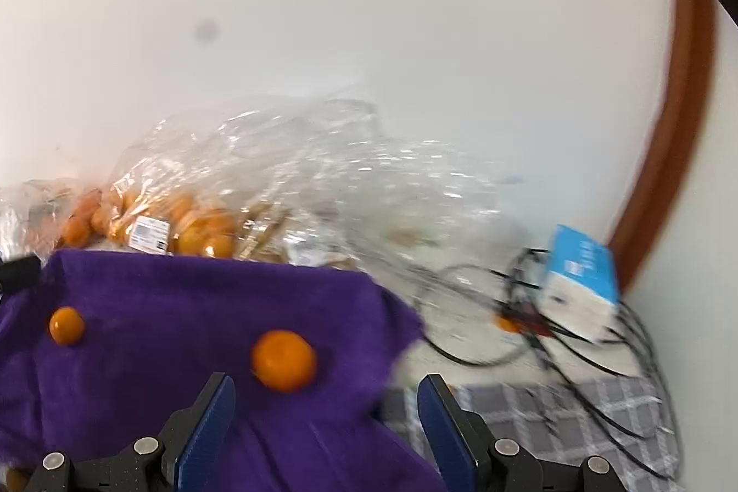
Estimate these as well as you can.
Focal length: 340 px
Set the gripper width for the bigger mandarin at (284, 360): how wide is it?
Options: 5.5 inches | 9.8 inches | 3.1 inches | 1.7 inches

1.7 inches

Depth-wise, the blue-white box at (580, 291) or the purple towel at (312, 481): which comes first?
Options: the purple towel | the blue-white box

the purple towel

